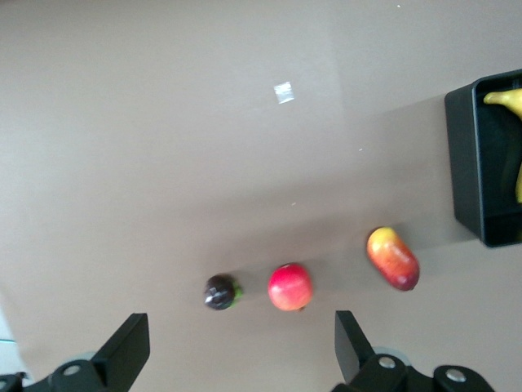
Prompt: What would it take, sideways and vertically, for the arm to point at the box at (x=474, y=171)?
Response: Right: 312 mm and up: 76 mm

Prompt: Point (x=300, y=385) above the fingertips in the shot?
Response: No

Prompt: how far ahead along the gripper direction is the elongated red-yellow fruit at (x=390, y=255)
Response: Roughly 357 mm

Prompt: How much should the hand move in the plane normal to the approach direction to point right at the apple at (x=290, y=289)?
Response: Right: 56 mm and down: 122 mm

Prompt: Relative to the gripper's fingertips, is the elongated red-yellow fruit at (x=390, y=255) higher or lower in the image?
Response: Higher

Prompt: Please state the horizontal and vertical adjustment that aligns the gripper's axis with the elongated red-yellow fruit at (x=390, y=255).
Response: Right: 221 mm and down: 62 mm

